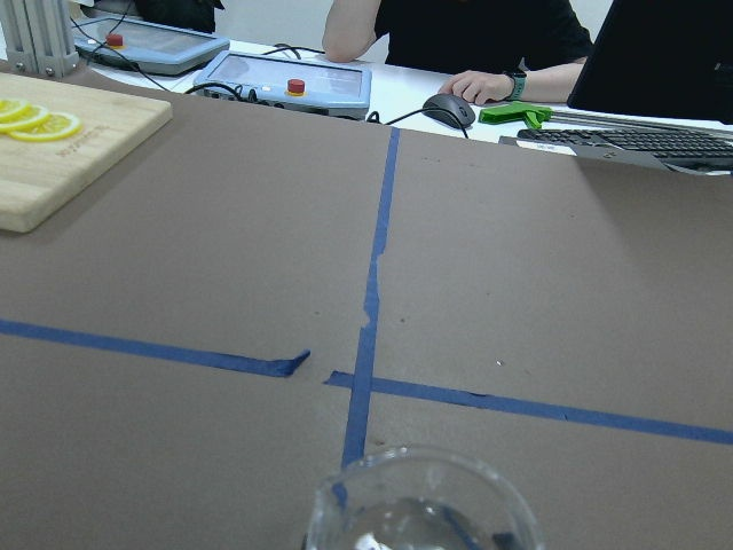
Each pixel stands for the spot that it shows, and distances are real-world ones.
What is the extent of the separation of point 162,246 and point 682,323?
14.66 inches

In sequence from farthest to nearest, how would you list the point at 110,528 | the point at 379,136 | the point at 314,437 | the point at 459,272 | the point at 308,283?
the point at 379,136
the point at 459,272
the point at 308,283
the point at 314,437
the point at 110,528

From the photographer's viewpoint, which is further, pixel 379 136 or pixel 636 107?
pixel 636 107

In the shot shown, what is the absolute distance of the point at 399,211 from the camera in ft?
1.50

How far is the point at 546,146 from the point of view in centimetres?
72.6

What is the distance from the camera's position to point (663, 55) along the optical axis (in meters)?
0.62

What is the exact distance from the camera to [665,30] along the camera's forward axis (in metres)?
0.60

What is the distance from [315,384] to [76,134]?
1.082ft

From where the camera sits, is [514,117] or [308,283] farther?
[514,117]

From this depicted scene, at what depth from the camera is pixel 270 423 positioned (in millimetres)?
263

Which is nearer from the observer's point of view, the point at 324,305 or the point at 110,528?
the point at 110,528

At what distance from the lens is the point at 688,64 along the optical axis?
2.084ft

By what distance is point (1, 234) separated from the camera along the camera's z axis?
0.36 meters

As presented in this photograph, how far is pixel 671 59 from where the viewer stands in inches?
24.63

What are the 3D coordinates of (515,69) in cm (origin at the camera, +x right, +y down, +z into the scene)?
(34.2, -47.1, 122.3)

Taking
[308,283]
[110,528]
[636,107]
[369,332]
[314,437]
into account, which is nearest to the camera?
[110,528]

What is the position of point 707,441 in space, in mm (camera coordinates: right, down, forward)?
(187, 93, 291)

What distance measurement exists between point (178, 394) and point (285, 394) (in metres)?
0.05

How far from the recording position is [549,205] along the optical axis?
1.659 ft

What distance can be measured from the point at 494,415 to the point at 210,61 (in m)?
0.98

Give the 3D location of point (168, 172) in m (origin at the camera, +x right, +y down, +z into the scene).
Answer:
(-0.172, -0.087, 0.459)

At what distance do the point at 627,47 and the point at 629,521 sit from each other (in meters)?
0.55

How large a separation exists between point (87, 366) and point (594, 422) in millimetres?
274
